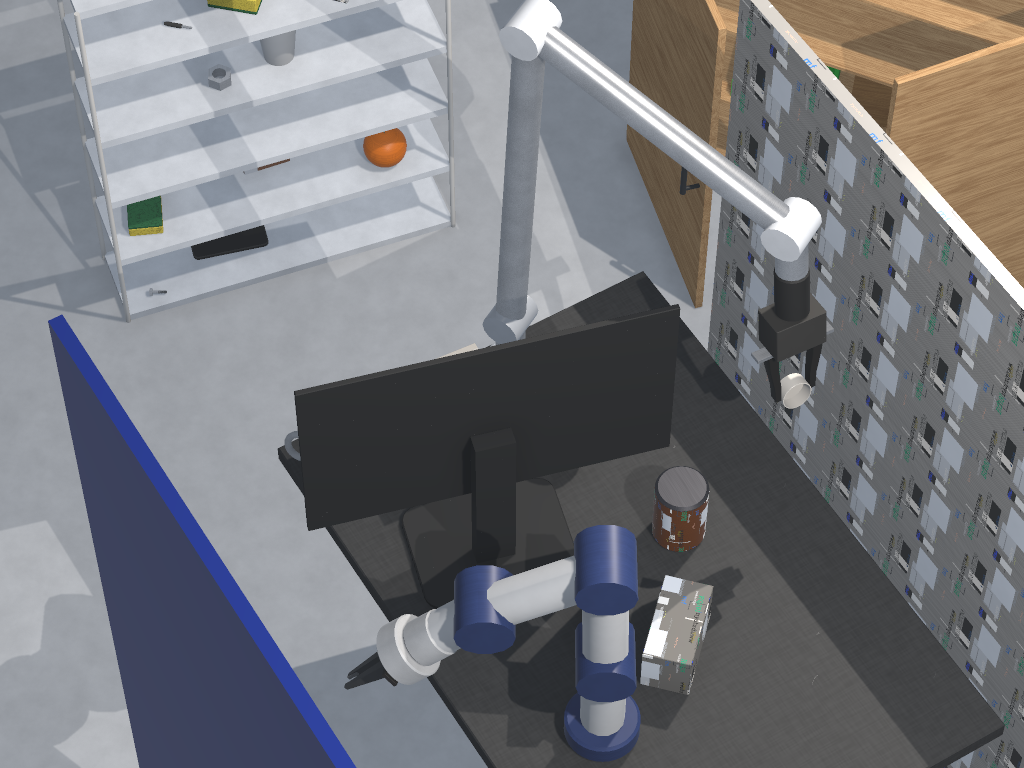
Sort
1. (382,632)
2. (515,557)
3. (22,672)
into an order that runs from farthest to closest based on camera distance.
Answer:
(22,672) → (515,557) → (382,632)

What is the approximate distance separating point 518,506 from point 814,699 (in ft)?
1.62

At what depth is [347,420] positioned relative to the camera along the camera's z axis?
383.1 cm

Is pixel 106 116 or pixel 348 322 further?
pixel 348 322

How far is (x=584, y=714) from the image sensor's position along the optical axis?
3937mm

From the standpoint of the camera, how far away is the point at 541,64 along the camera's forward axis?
12.357 ft

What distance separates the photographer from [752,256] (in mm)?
4434

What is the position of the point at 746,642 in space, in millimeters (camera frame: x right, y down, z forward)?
(316, 349, 4080)

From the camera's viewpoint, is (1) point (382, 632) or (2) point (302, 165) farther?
(2) point (302, 165)

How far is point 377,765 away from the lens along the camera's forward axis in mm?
5005

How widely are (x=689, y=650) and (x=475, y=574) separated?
377mm

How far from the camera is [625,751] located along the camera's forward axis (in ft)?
13.02

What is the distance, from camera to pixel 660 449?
4.26 metres

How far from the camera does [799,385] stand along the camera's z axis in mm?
4014

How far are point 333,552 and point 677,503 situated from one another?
1292 millimetres

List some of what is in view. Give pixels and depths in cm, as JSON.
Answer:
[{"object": "monitor", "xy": [487, 441], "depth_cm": 393.1}, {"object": "can", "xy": [680, 508], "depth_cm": 407.6}]

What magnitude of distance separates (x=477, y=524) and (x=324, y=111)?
1.51 m

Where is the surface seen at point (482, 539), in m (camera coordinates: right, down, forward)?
(-0.040, 0.210, 4.095)
